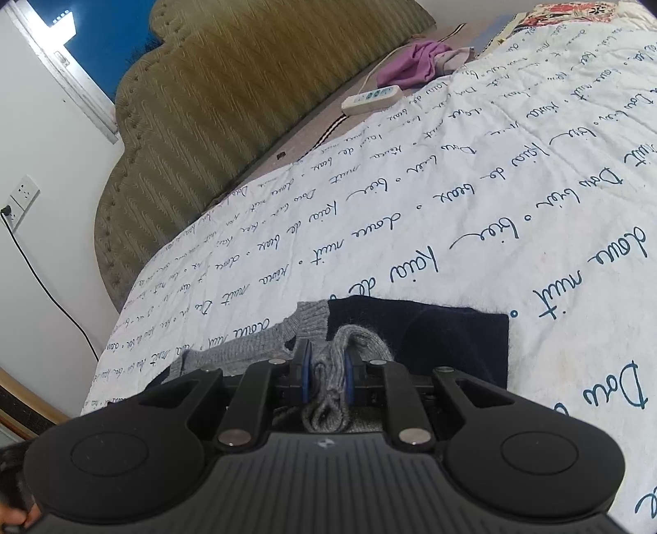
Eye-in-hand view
### How far off is the spot at (x=530, y=166) from whoever took this picture in centimeters?
Around 20.6 centimetres.

### the depth at the spot at (x=257, y=426) in centimeters?
Around 6.0 centimetres.

### In the actual world, the spot at (x=402, y=40) is how far from the spot at (x=530, y=166) in centimeters?
Around 154.7 centimetres.

### i need the depth for the spot at (x=481, y=409)
Answer in centimeters.
Around 6.2 centimetres.

### What's the distance from my viewpoint to the spot at (x=237, y=229) in centimeters?
Around 48.4 centimetres.

